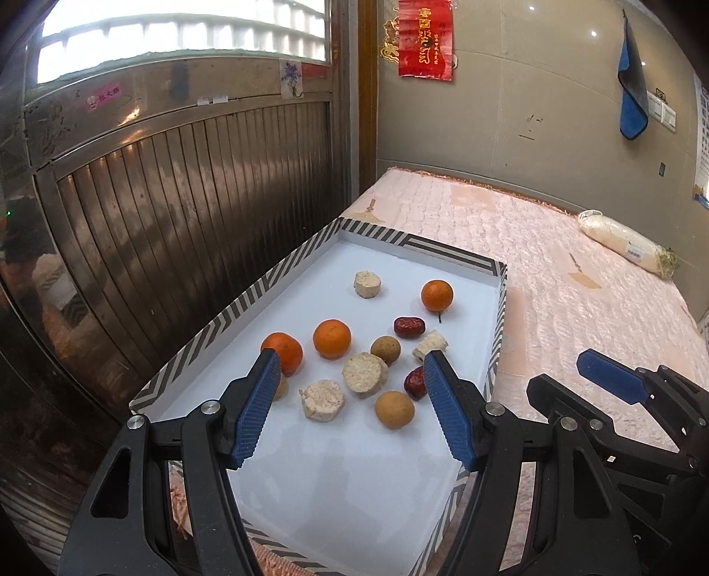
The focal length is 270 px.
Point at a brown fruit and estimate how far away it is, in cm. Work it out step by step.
Location: (407, 327)
Opposite edges: (393, 327), (425, 327)
Apparent size = 425 - 393 = 32 px
Physical size: about 2.9 cm
Distance = focal length * physical size / apparent size = 270 * 2.9 / 32 = 24.5 cm
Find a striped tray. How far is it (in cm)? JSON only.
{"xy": [181, 380], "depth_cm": 18.8}
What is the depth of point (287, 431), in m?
0.177
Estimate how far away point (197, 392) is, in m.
0.194
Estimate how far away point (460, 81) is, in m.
0.569
